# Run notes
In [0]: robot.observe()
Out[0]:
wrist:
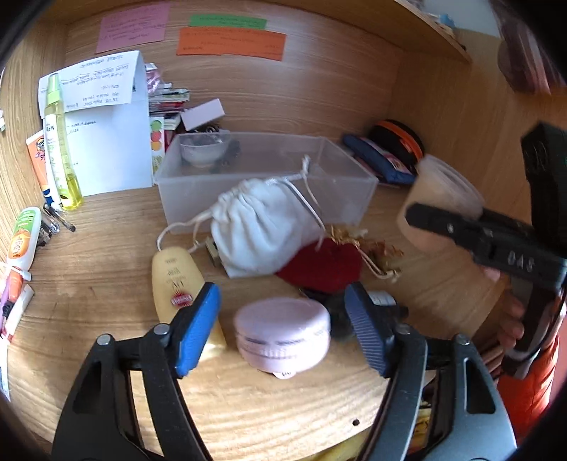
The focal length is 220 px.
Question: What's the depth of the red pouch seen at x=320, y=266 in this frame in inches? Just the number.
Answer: 8

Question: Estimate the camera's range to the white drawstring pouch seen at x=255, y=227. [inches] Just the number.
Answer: 6

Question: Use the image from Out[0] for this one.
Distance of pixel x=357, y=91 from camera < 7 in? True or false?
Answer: False.

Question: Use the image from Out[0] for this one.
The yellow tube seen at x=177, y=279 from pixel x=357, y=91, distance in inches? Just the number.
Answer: 21

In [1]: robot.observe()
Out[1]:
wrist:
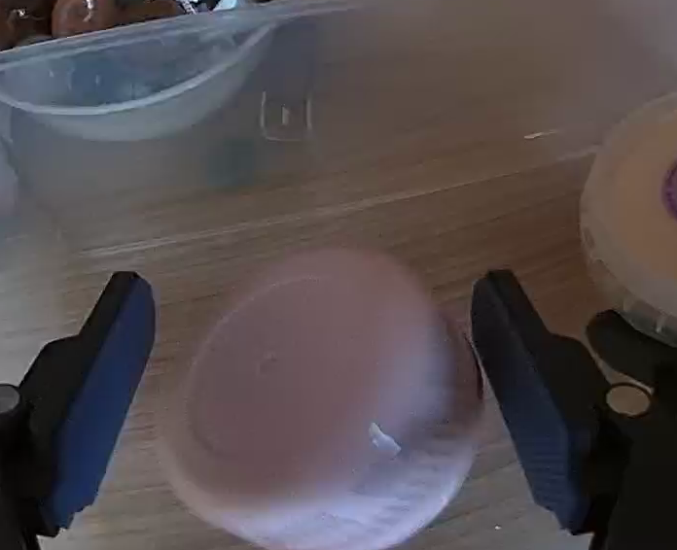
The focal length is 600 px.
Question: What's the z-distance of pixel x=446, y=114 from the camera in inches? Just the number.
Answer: 7

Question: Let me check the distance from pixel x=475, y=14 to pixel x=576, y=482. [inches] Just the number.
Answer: 4

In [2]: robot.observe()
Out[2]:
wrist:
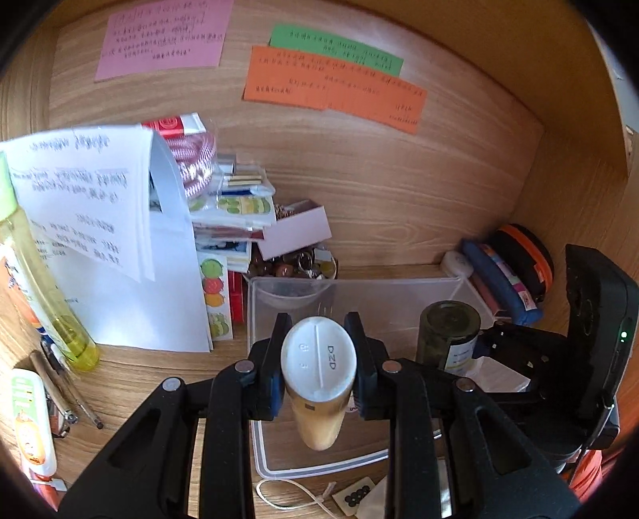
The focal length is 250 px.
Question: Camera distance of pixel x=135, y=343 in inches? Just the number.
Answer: 7

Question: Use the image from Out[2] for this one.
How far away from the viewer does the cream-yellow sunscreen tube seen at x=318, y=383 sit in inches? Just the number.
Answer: 3

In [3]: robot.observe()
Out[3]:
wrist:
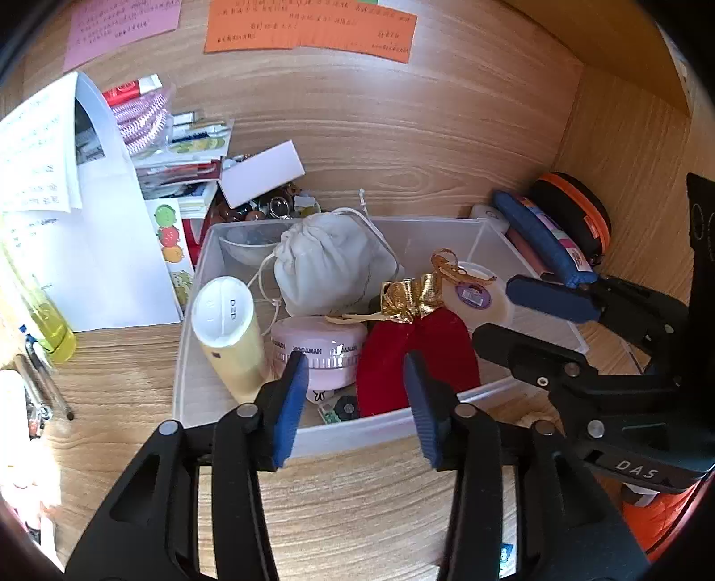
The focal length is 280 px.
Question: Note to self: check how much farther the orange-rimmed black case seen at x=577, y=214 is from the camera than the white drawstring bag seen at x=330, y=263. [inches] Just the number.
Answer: 4

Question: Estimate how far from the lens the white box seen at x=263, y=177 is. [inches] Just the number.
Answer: 8

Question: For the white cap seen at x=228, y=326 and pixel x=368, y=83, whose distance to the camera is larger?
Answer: pixel x=368, y=83

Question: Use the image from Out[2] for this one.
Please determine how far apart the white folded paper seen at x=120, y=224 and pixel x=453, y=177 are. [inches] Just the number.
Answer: 15

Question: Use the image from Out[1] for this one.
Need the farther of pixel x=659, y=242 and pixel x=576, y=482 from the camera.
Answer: pixel x=659, y=242

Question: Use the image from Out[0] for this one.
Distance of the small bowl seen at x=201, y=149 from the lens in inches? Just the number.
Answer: 12

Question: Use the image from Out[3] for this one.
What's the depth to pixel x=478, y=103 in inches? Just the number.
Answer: 10

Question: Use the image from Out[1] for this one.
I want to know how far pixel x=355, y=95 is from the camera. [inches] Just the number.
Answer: 6

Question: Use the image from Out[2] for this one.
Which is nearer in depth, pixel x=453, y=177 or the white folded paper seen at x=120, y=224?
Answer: white folded paper seen at x=120, y=224

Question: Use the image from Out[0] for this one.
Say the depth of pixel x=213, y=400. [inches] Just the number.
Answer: 5

